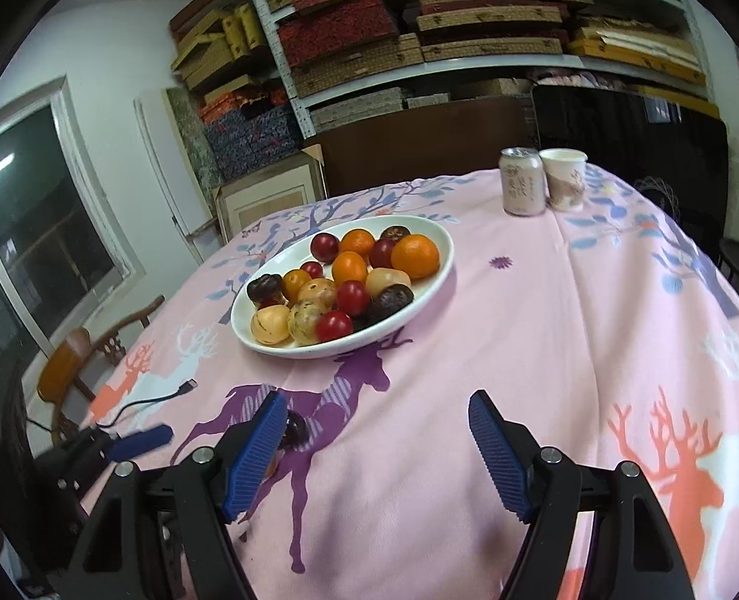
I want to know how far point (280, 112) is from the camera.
roughly 116.6 cm

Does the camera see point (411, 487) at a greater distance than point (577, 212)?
no

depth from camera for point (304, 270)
roughly 35.0 cm

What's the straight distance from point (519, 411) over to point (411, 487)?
roughly 8.5 cm

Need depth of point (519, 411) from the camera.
roughly 17.1 cm

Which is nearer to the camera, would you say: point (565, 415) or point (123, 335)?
point (565, 415)

